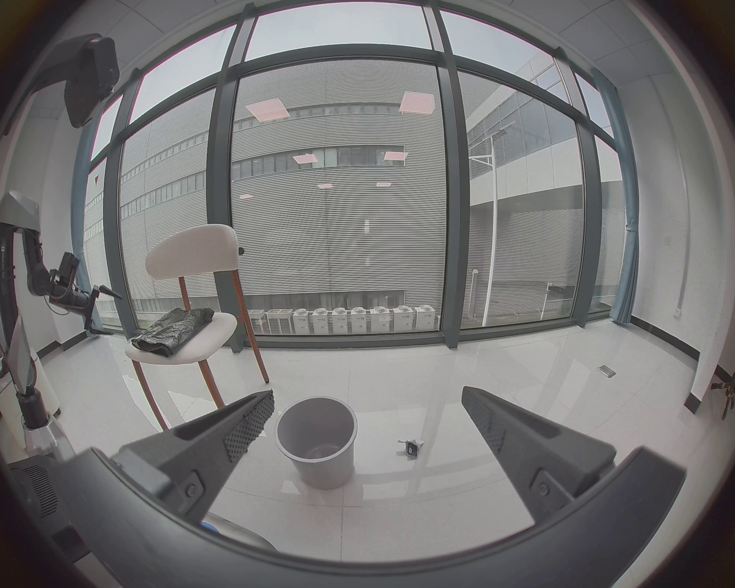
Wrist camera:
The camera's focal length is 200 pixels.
- How much farther into the scene does the spot at (536, 310) lie than the spot at (404, 117)? I need it in inches.
= 13.8
- How much farther into the scene does the spot at (287, 338) lie than the spot at (397, 191)? I need it in inches.
= 7.2
- Not the pixel distance, the real one: how far is the spot at (430, 355) from the spot at (397, 191)? I need it in inches.
= 39.2
- Report the depth value at the spot at (237, 191). I need it in inches.
= 41.0
